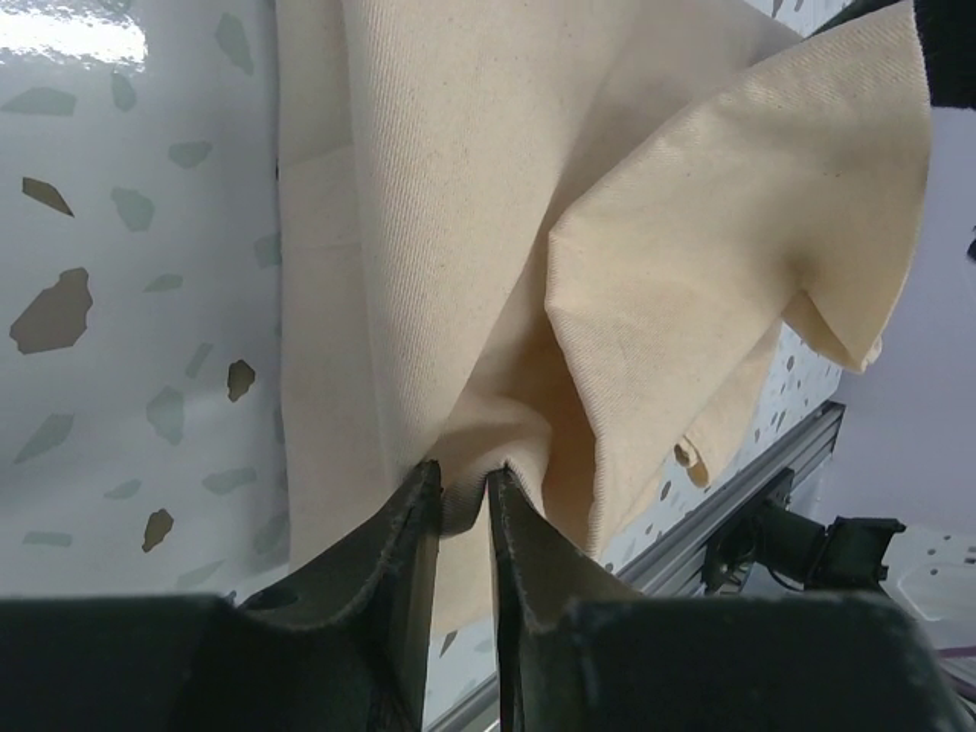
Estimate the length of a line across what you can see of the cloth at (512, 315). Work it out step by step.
Actual span ≈ 20.2 cm
Endpoints: (284, 315), (888, 315)
Apparent span = 888 - 284 = 604 px
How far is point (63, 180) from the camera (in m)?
0.13
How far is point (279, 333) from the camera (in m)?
0.18
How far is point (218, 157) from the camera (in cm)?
15.3
